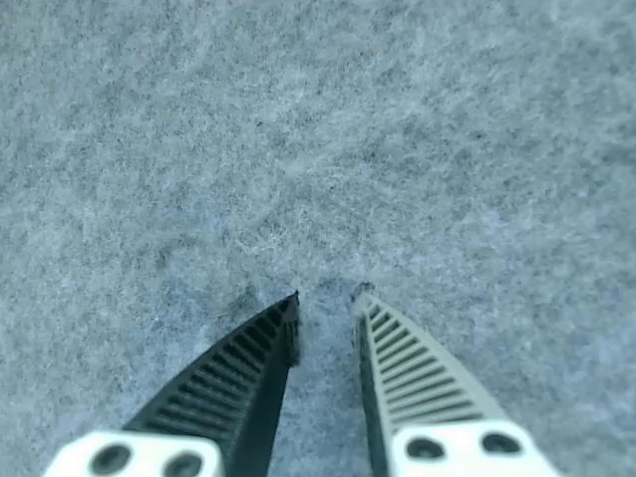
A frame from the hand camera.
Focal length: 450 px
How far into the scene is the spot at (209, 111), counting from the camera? 14.8 cm
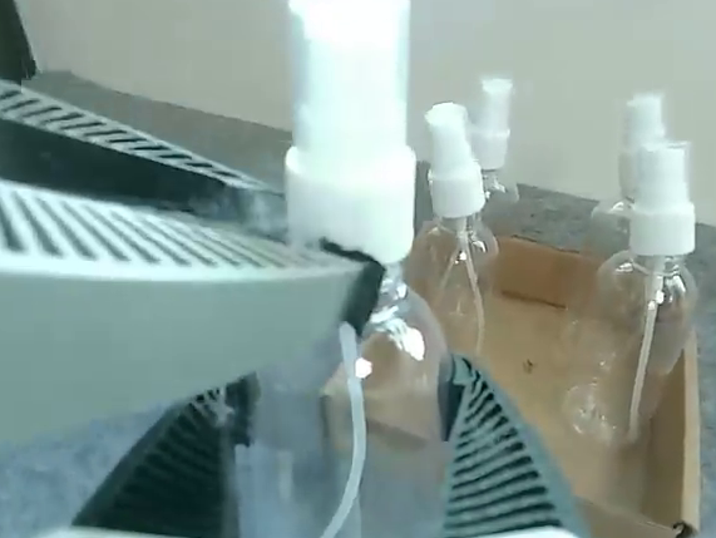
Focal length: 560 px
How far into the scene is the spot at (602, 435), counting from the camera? 27.1 cm
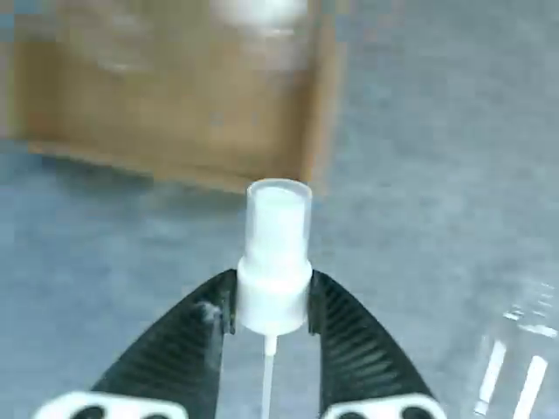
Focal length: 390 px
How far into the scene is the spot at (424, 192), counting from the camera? 23.9 cm
